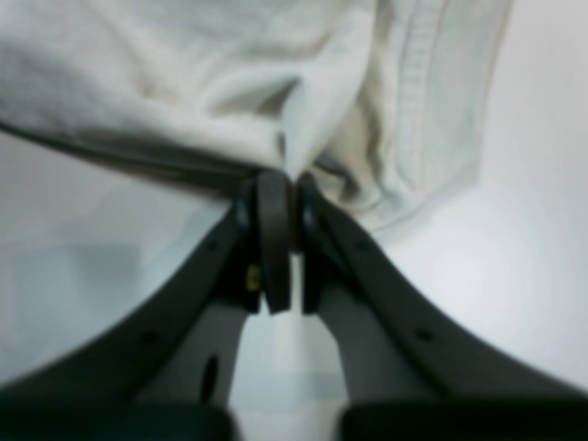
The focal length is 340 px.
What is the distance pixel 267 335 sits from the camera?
143 millimetres

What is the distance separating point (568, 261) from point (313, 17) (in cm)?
13.4

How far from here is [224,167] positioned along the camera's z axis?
11.9cm

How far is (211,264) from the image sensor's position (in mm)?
76

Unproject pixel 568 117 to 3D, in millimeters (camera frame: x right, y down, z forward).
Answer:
(98, -37, 120)

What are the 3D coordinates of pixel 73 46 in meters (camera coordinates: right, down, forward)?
(-0.070, -0.055, 0.105)

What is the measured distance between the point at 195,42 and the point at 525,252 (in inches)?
5.66

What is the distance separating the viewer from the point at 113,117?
108 mm

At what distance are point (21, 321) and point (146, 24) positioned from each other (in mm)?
128

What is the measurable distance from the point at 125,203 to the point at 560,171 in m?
0.16

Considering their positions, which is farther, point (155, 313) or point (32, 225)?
point (32, 225)

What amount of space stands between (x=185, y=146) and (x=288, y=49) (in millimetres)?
46

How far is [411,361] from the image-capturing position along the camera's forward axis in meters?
0.05

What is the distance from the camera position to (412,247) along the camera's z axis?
131mm

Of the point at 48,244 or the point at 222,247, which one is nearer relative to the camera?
the point at 222,247

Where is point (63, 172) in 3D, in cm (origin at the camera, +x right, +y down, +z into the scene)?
(-8.6, -1.8, 12.4)

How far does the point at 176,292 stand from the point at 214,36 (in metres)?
0.08

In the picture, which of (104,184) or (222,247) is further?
(104,184)

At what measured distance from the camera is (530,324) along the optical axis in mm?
141

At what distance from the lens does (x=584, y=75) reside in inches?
4.55

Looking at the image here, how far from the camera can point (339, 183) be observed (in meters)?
0.12
